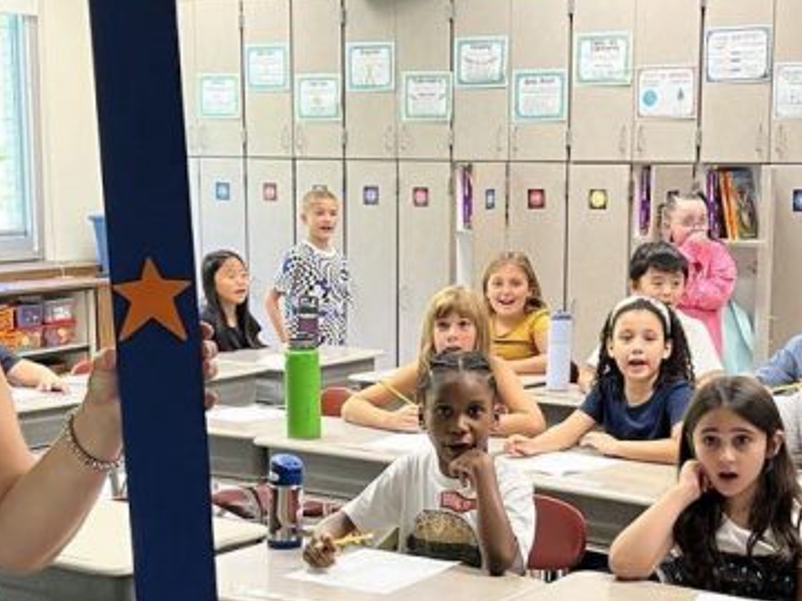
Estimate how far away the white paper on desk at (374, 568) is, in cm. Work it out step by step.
Endpoints: (289, 575), (458, 564)
True size ≈ 31.0 cm
Size in pixels = sqrt((458 - 289)^2 + (575 - 564)^2) = 169 px
Focal length ≈ 1400 px
Distance from the camera = focal length * true size / size in pixels = 1400 * 31.0 / 169 = 256.8 cm
